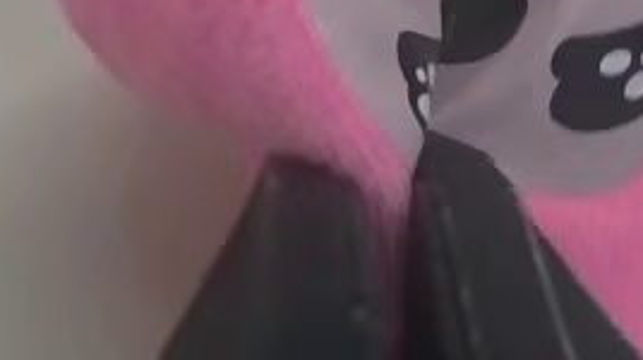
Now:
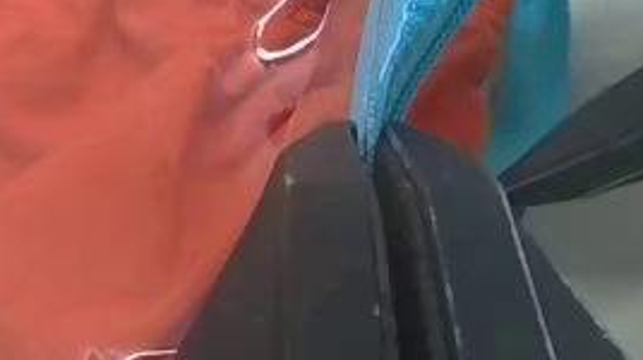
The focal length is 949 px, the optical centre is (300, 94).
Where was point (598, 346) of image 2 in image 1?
on the gripper
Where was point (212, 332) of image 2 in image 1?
on the gripper
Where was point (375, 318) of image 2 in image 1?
on the gripper
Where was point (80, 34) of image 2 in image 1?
out of view
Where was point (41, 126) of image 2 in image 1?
out of view
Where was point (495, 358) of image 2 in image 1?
on the gripper
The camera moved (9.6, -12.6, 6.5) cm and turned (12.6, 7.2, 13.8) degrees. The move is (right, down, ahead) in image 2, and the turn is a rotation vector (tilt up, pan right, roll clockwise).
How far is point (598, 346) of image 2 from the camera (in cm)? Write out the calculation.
In image 1: it moves with the camera, so can't triangulate
Depth by eye ≈ 6.3 cm
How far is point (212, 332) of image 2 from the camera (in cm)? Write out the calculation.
In image 1: it moves with the camera, so can't triangulate
Depth by eye ≈ 6.5 cm
